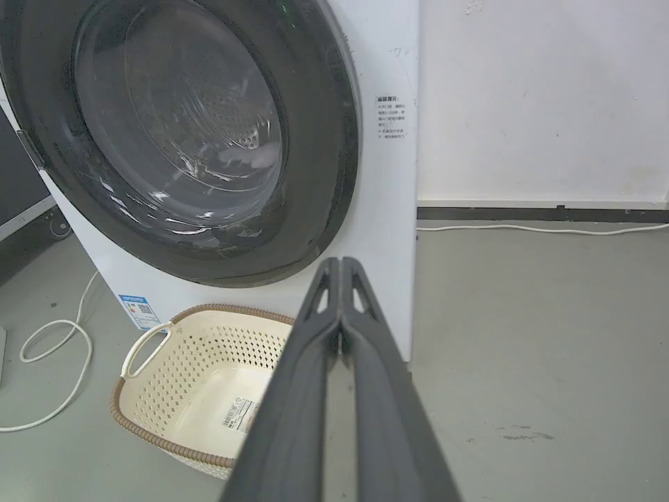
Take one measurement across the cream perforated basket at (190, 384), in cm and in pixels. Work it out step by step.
Real size ≈ 25.1 cm
Opposite edges: (163, 449), (224, 305)
Size in the image = √((224 - 163)² + (449 - 305)²) = 156 px
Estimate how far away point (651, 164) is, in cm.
82.3
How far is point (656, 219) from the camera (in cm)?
87.8
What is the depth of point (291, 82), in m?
0.348
